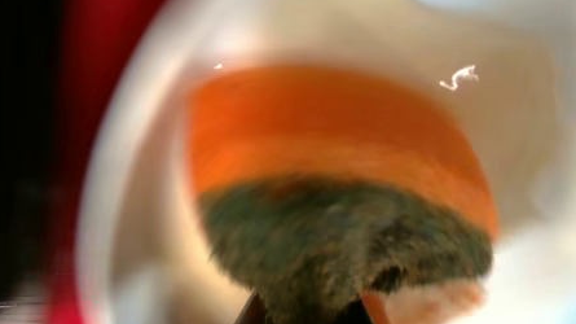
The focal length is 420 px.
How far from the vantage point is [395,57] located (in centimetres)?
8.7

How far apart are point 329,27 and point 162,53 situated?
3.2 centimetres

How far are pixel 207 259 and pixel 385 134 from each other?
0.160 ft

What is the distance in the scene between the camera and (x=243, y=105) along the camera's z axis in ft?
0.268

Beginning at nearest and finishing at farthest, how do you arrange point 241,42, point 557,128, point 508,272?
point 241,42 < point 557,128 < point 508,272

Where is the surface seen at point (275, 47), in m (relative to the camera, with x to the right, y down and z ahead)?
(-0.003, -0.022, 0.081)

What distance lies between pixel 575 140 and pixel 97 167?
0.371 ft

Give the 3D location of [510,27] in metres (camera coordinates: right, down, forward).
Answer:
(0.048, -0.029, 0.086)

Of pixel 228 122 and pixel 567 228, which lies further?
pixel 567 228

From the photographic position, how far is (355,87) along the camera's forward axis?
0.086 metres

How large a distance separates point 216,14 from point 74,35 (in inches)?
0.98

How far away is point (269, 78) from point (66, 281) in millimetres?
62

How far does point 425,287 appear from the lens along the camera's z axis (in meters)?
0.109

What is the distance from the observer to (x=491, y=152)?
0.104m

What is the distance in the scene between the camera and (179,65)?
8.0cm

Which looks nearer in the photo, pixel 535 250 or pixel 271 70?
pixel 271 70

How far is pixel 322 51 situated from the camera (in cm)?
8.3

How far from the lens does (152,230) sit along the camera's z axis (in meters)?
0.093

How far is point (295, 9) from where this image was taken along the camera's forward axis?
0.257 ft

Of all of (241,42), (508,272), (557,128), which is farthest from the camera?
(508,272)

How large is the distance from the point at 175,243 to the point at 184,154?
0.86 inches

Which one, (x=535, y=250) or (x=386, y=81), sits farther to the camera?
(x=535, y=250)

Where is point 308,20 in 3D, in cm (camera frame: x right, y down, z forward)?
(0.4, -2.7, 7.9)
